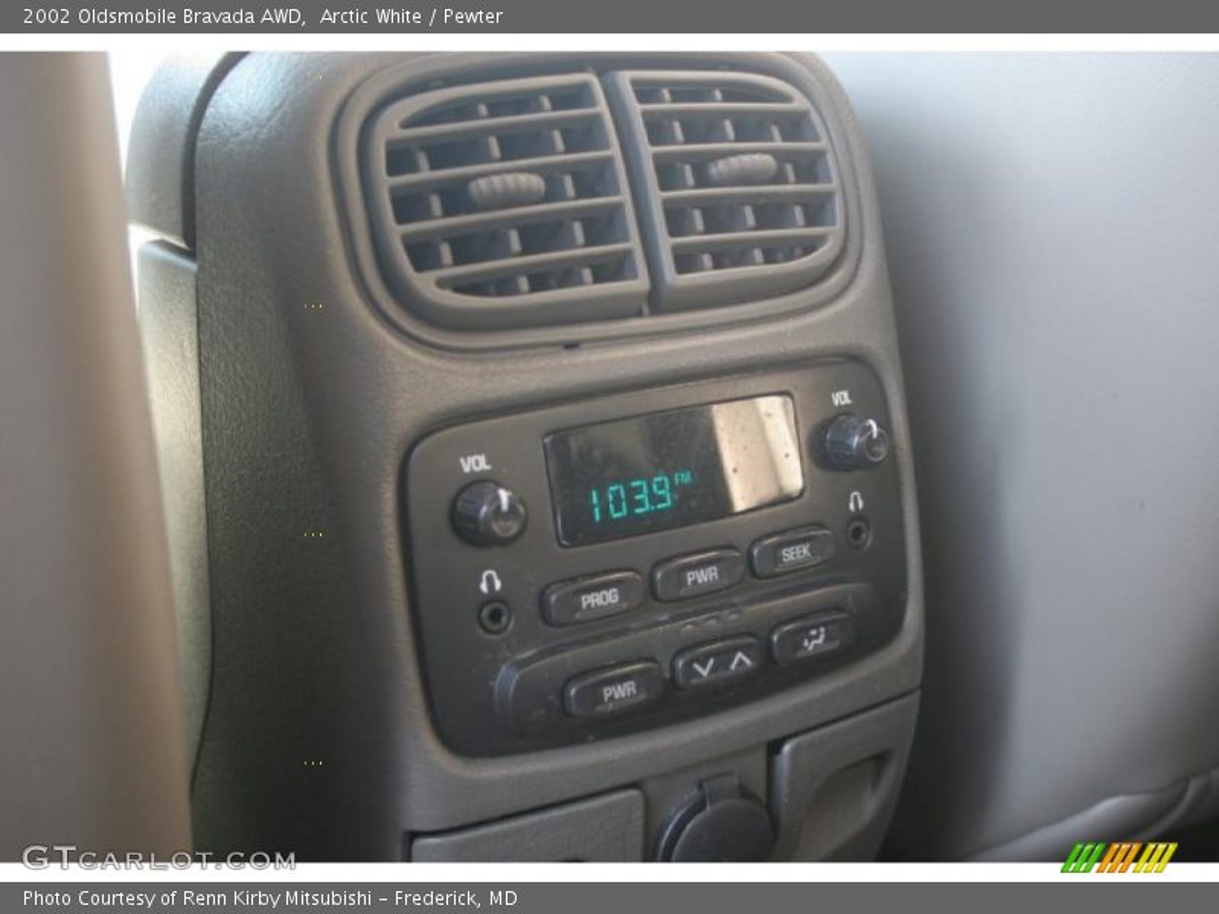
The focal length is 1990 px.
| the vent grille housing @ column 505, row 206 width, estimated | 91 mm |
| the plastic console panel @ column 349, row 451 width, estimated | 250 mm |
| the radio display screen max extent | 86 mm |
| range to the vent grille housing @ column 505, row 206 | 645 mm |
